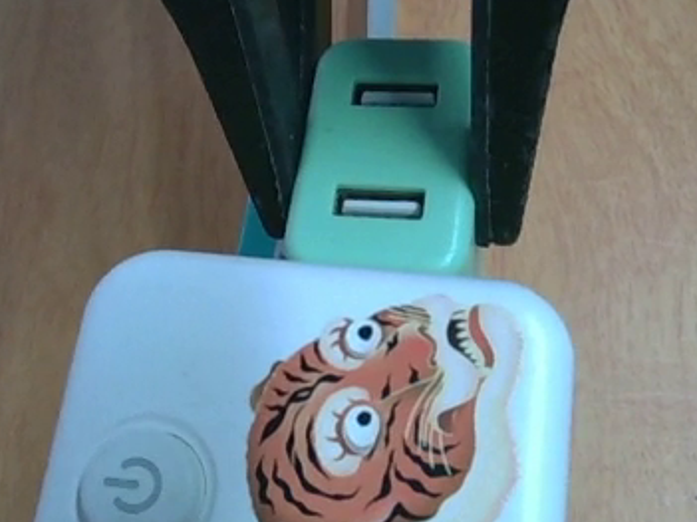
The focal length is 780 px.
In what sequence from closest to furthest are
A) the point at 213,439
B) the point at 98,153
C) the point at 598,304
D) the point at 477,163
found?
1. the point at 213,439
2. the point at 477,163
3. the point at 598,304
4. the point at 98,153

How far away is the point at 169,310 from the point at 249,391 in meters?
0.01

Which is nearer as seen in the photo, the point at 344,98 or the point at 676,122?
the point at 344,98

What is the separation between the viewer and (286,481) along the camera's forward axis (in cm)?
7.8

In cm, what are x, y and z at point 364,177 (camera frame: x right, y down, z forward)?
(0.2, -1.1, 10.9)

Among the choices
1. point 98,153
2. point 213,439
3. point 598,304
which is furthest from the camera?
point 98,153

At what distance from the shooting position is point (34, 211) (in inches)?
7.74

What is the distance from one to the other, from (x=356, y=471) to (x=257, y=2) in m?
0.06

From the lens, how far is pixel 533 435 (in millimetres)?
78

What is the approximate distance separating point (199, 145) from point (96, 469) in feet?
0.44

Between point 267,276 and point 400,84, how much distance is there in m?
0.04

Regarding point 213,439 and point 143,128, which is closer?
point 213,439

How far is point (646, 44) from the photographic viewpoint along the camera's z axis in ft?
0.69

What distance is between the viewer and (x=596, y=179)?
0.19m

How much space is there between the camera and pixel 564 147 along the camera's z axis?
0.650 feet

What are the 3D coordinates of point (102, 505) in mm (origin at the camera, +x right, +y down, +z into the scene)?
(-25, 25, 78)

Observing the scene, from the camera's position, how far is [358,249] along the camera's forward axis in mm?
104

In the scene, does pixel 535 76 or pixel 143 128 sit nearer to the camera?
pixel 535 76

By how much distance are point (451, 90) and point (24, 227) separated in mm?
126

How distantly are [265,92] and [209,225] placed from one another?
94mm

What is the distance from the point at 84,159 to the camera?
20.2cm

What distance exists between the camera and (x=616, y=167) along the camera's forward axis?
0.640ft

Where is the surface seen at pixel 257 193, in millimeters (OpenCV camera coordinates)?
(-13, -9, 113)
